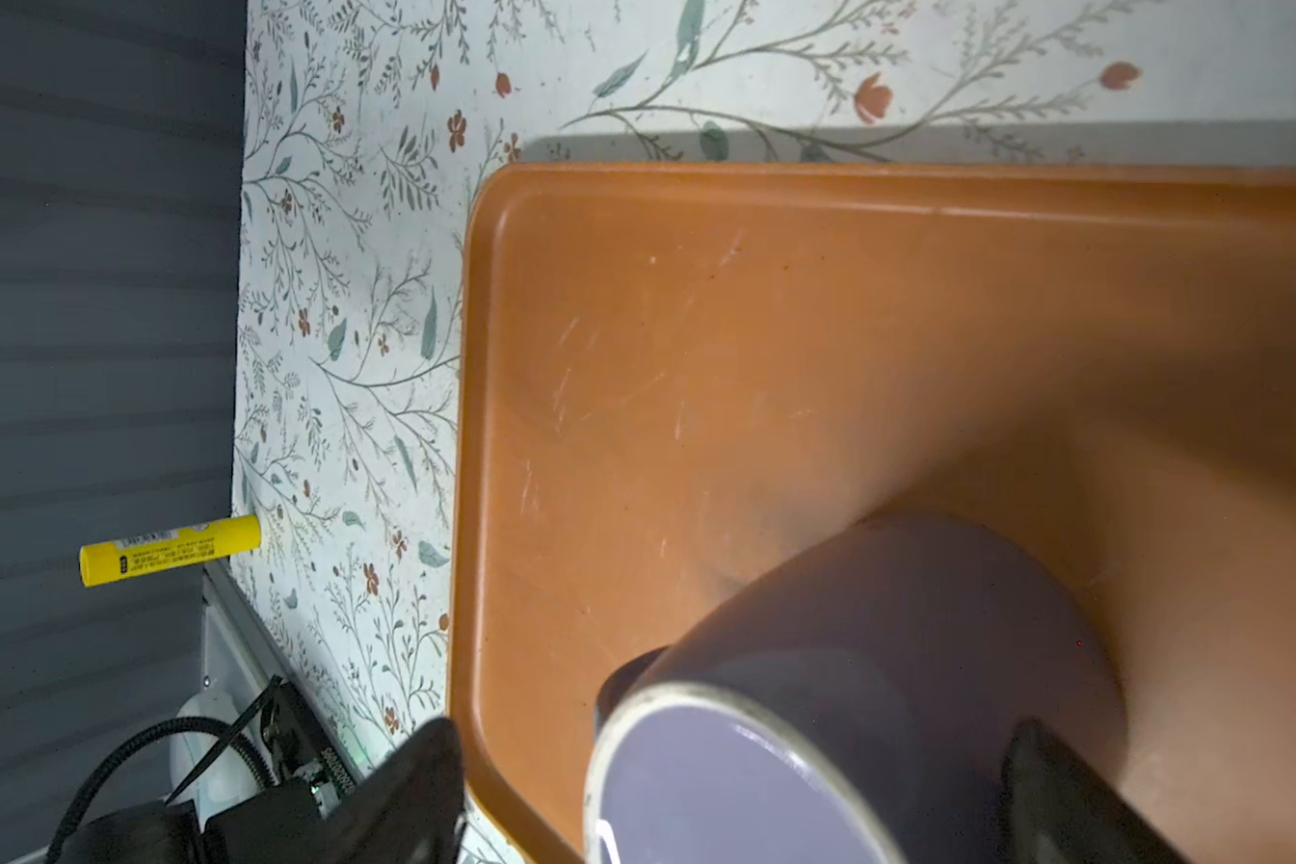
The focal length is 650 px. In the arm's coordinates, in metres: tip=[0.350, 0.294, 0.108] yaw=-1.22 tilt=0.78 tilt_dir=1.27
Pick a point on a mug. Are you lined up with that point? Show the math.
Mug: pixel (796, 790)
Going straight down, the gripper lands at: (750, 735)
Offset right in the picture ≈ 0.008 m
Offset up in the picture ≈ -0.005 m
Picture right, in the arm's axes = (cos(yaw), sin(yaw)) = (cos(-1.22), sin(-1.22)) = (0.344, -0.939)
Picture up, in the arm's axes = (-sin(yaw), cos(yaw)) = (0.939, 0.344)
Move = offset right * picture right + offset up * picture up = 0.008 * (0.344, -0.939) + (-0.005) * (0.939, 0.344) = (-0.002, -0.009) m
Target = tip + move = (0.350, 0.294) + (-0.002, -0.009) = (0.348, 0.285) m
Length of the move = sqrt((-0.002)^2 + (-0.009)^2) = 0.009 m
Lined up (within 0.02 m)? 0.009 < 0.02, so yes
